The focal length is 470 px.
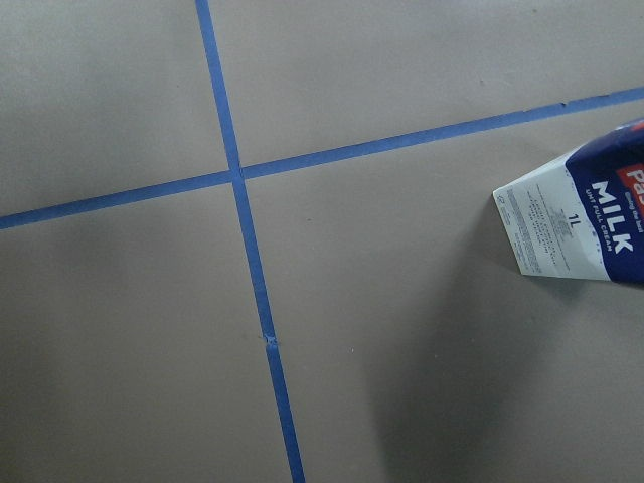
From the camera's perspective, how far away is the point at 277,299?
36.5 centimetres

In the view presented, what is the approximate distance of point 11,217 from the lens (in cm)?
36.7

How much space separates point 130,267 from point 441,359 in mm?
253

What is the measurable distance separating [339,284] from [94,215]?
20.0cm

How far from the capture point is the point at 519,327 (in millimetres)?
364

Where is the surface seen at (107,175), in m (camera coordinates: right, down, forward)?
(-0.169, -0.054, 0.367)

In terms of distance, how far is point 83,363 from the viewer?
364 millimetres

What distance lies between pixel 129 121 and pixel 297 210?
0.492 feet

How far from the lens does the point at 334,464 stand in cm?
36.3

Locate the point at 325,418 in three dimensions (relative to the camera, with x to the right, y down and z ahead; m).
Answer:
(0.002, 0.135, 0.363)

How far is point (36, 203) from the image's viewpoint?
367 mm

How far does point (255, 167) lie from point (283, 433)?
0.683 feet

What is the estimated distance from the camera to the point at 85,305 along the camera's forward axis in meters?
0.36

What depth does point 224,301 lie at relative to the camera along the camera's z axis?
365 mm

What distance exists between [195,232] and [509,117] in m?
0.26

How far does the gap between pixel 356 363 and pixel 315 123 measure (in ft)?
0.63

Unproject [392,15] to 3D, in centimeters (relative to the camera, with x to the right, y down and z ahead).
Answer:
(5.6, -18.0, 36.9)

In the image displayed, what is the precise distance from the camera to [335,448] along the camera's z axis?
1.191 ft
